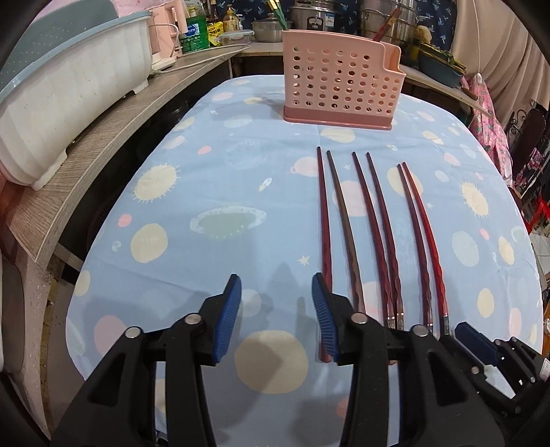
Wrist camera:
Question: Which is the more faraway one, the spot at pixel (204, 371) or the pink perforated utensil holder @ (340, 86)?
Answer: Between the pink perforated utensil holder @ (340, 86) and the spot at pixel (204, 371), the one that lies farther from the camera is the pink perforated utensil holder @ (340, 86).

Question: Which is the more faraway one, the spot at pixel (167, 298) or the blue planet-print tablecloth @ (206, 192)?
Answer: Between the blue planet-print tablecloth @ (206, 192) and the spot at pixel (167, 298), the one that lies farther from the camera is the blue planet-print tablecloth @ (206, 192).

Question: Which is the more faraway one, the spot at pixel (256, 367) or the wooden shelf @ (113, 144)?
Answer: Between the wooden shelf @ (113, 144) and the spot at pixel (256, 367), the one that lies farther from the camera is the wooden shelf @ (113, 144).

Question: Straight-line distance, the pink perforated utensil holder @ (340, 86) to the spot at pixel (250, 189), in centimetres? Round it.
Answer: Between the pink perforated utensil holder @ (340, 86) and the spot at pixel (250, 189), the distance is 19 centimetres.

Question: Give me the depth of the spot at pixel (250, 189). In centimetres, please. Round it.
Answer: The spot at pixel (250, 189) has a depth from the camera of 22 centimetres.

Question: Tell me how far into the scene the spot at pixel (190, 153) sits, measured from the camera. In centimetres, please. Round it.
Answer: The estimated depth of the spot at pixel (190, 153) from the camera is 26 centimetres.

